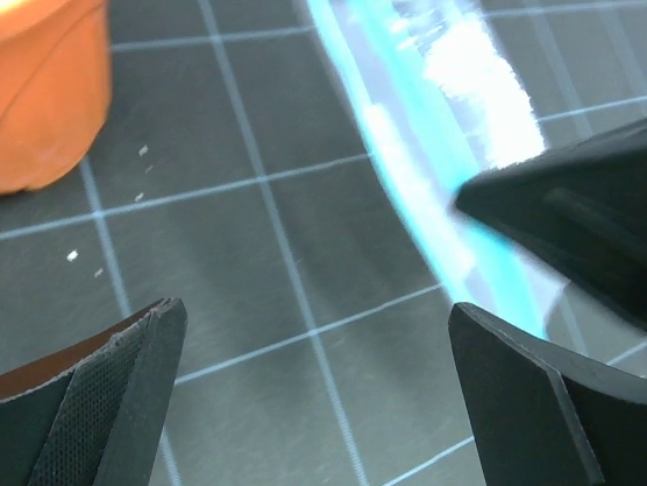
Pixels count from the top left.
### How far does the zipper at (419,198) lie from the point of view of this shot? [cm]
19

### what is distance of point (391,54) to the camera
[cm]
17

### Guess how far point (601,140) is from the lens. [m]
0.15

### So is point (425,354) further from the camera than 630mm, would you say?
no

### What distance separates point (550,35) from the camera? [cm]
45

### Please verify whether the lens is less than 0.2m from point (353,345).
no

